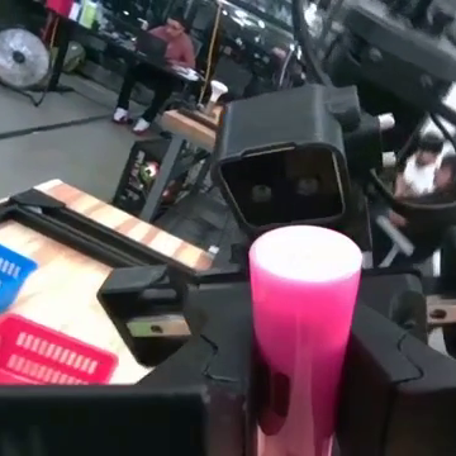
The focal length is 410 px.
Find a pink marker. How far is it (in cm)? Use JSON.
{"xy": [305, 257], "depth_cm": 7.1}
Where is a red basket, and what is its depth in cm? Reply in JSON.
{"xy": [24, 354], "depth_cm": 38.5}
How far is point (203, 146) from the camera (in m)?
1.821
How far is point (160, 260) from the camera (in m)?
0.658
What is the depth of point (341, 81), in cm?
19.8
